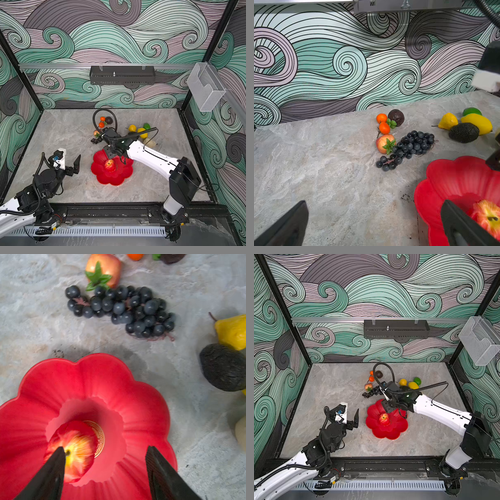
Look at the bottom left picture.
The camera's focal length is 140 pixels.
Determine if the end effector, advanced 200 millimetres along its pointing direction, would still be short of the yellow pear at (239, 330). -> No.
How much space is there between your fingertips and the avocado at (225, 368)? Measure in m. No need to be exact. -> Roughly 0.23 metres.
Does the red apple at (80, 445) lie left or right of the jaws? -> Left.
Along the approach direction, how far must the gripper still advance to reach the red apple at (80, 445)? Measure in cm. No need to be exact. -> Roughly 5 centimetres.
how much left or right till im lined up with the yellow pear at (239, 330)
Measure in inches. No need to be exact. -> Right by 9 inches.
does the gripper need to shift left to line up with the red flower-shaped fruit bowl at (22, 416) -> Yes.
